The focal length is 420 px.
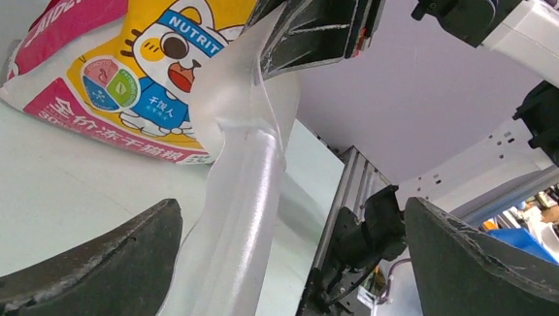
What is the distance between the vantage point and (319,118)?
36.49 inches

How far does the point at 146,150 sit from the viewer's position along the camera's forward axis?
0.501 metres

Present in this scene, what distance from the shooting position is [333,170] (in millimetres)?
833

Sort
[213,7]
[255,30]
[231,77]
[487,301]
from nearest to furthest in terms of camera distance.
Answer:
[487,301]
[231,77]
[255,30]
[213,7]

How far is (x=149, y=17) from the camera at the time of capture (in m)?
0.369

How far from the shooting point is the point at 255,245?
0.130 m

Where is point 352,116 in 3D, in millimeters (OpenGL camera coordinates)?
(160, 90, -903)

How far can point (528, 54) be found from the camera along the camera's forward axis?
1.216 feet

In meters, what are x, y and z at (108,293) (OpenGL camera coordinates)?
(-0.036, -0.028, -0.089)

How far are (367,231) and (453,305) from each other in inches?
21.23

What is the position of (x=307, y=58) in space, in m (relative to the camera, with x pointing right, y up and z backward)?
(0.017, 0.062, -0.258)

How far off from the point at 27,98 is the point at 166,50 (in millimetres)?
171

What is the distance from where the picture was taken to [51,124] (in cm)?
48.3

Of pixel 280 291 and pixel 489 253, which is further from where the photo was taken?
pixel 280 291

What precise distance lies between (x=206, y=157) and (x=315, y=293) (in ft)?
0.810

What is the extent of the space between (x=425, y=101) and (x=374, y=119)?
0.374ft

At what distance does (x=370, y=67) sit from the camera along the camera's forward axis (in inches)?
32.85

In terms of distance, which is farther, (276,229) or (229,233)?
(276,229)

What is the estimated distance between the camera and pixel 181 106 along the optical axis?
1.401 ft

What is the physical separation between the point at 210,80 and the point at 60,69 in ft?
0.984

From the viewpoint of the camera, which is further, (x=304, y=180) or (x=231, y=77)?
(x=304, y=180)

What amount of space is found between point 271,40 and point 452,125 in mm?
728

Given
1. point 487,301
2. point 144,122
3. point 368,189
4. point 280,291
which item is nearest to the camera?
point 487,301
